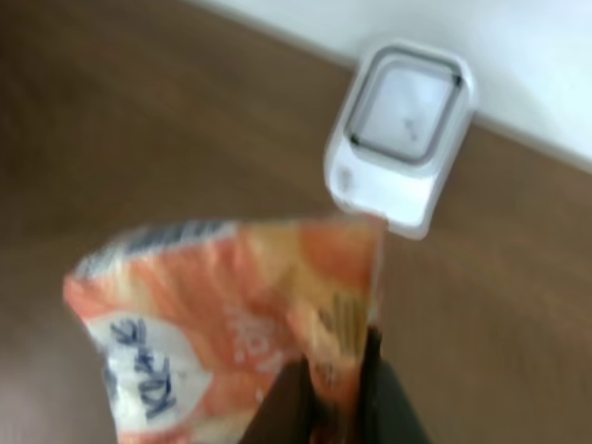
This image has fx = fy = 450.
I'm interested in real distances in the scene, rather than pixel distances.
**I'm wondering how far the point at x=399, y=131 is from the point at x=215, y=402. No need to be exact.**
0.27 meters.

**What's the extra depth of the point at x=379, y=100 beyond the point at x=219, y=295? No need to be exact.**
0.23 meters.

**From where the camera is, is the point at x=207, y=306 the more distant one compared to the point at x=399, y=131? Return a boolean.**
False

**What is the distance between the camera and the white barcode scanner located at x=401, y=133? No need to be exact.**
0.34 meters.

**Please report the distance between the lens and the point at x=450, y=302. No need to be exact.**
0.35 meters.

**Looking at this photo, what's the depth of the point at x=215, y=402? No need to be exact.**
0.12 meters.

